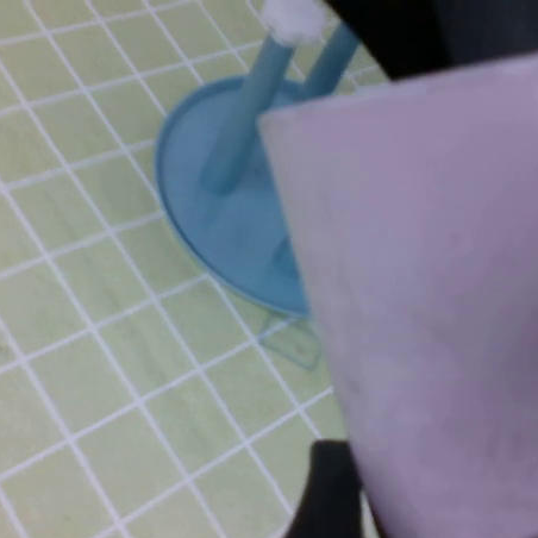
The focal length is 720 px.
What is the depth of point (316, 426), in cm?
42.4
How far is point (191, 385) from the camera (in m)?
0.407
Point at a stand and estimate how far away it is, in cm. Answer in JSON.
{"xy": [216, 226], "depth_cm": 46.3}
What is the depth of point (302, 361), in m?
0.441
